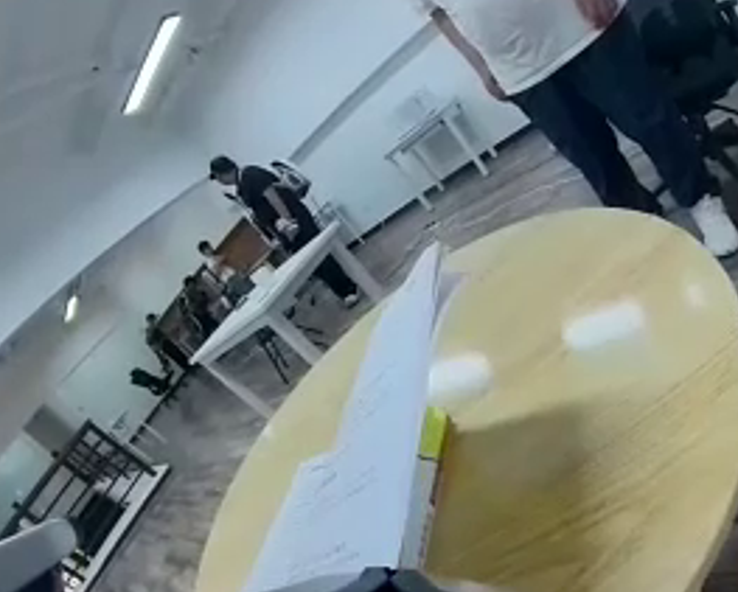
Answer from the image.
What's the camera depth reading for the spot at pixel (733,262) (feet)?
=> Around 3.5 ft
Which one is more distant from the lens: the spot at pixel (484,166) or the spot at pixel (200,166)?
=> The spot at pixel (200,166)
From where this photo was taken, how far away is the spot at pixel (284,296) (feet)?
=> Around 5.2 ft
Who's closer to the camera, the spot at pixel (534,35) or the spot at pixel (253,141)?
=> The spot at pixel (534,35)
